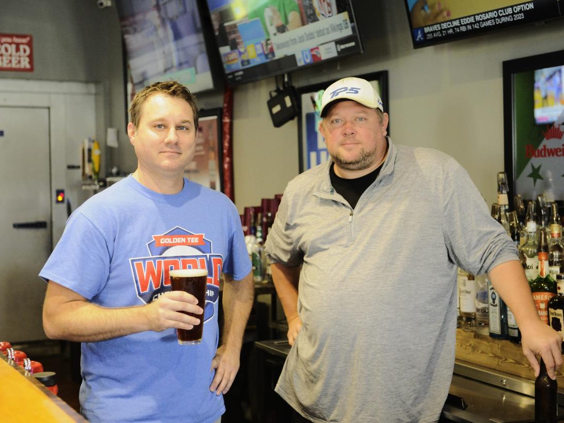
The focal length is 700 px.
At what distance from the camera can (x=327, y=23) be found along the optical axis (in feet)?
11.9

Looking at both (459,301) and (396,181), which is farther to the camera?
(459,301)

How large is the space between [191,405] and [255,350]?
1.97 metres

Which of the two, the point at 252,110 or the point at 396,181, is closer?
the point at 396,181

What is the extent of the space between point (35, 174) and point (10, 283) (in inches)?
41.9

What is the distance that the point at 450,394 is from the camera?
227 centimetres

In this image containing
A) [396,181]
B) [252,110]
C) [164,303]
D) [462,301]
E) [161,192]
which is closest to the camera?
[164,303]

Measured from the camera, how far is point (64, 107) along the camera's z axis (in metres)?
6.90

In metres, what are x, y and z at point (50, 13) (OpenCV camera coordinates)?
(-2.25, -1.93, 6.84)

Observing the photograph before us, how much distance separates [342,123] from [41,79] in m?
5.29

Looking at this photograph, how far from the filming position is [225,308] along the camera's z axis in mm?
2095

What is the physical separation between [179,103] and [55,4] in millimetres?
5689

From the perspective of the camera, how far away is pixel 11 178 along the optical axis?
22.0ft

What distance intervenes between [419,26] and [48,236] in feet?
15.8

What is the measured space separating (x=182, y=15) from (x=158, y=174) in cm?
357

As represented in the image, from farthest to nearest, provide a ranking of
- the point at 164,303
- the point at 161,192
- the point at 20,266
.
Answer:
the point at 20,266, the point at 161,192, the point at 164,303

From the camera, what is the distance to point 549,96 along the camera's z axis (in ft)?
8.82

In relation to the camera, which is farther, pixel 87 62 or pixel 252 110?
pixel 87 62

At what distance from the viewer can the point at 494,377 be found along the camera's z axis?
2352 millimetres

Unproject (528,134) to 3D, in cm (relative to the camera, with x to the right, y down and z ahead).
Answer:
(99, -31, 279)

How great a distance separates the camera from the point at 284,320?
12.2 feet

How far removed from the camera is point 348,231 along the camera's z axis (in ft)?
7.22

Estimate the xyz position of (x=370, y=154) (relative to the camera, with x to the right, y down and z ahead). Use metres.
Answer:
(0.28, -0.18, 2.22)
